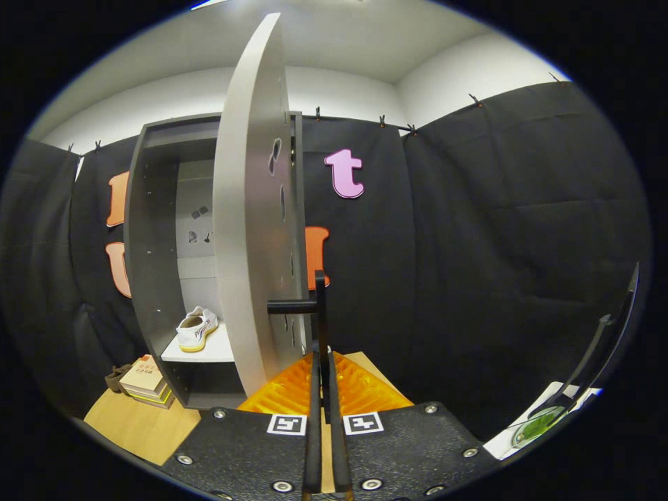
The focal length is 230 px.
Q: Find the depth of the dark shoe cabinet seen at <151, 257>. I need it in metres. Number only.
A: 0.407
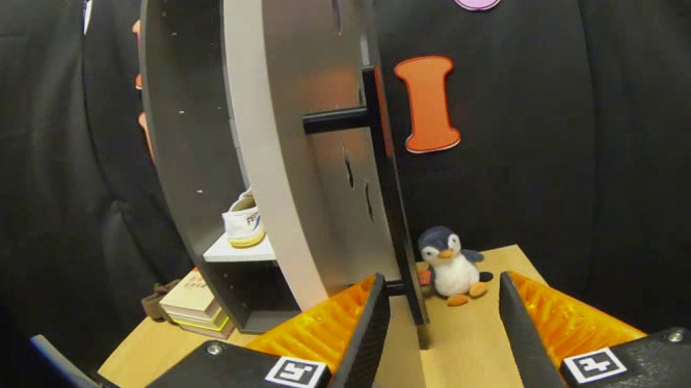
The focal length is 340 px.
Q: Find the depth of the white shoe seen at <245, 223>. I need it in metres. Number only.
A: 0.555
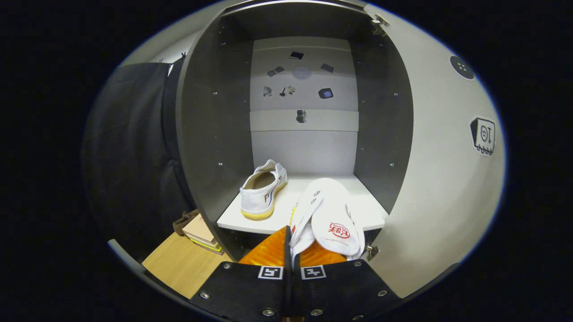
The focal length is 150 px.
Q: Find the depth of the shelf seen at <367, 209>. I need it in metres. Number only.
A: 0.269
